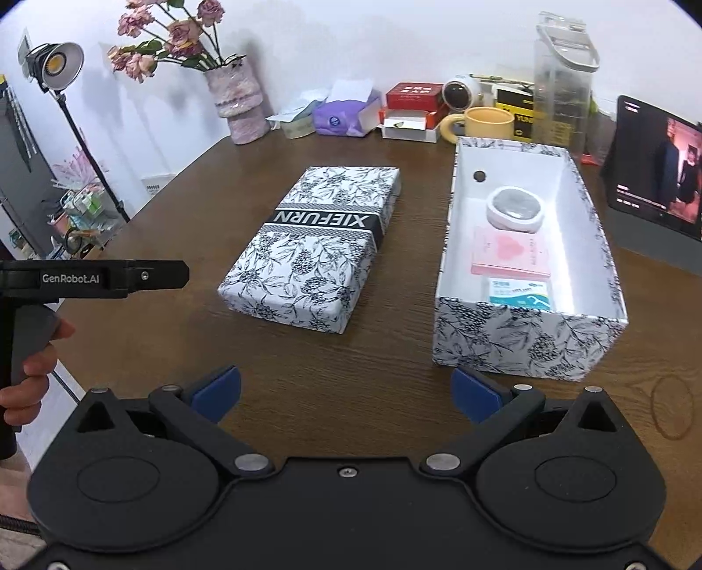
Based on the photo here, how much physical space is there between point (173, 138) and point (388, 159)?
2.971 ft

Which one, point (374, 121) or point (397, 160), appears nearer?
point (397, 160)

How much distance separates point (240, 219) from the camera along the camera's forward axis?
20.51 inches

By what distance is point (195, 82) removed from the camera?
2.545ft

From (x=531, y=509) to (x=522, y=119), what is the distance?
640mm

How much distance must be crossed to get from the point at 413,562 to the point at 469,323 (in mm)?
207

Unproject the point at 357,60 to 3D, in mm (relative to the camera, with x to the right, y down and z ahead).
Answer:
(27, -501, 591)

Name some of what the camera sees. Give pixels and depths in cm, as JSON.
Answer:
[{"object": "matching open box", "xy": [527, 341], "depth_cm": 21.6}, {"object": "small teal-and-white packet", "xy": [520, 296], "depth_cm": 28.5}, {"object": "pink booklet", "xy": [511, 256], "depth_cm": 32.8}, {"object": "round white case", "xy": [515, 208], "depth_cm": 36.7}]

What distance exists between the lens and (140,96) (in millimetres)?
881

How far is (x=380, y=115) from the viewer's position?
1.902 ft

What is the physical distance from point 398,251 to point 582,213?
0.224 m

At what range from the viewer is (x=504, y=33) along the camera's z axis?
419mm

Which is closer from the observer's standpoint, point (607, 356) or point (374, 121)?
point (607, 356)

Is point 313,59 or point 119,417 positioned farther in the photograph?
point 313,59

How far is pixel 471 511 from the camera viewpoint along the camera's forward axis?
4.2cm

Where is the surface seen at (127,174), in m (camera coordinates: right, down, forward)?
(-1.093, -0.573, 1.303)

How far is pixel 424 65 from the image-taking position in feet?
1.790

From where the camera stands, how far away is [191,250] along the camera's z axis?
49.5 centimetres
